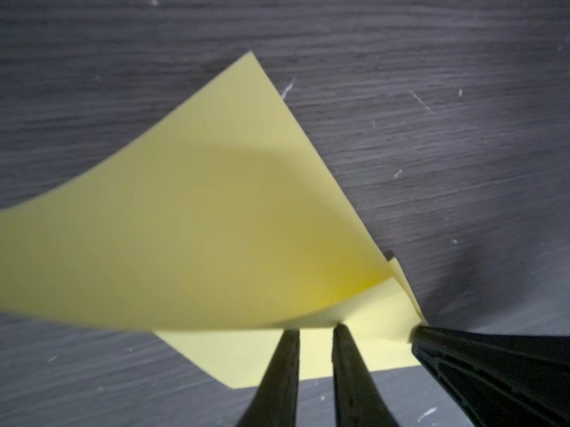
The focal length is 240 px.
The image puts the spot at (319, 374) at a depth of 13.5 centimeters.
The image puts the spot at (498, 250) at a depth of 12.6 centimeters.
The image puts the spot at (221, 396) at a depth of 12.9 centimeters.
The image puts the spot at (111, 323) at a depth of 10.8 centimeters.
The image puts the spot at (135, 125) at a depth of 8.6 centimeters.
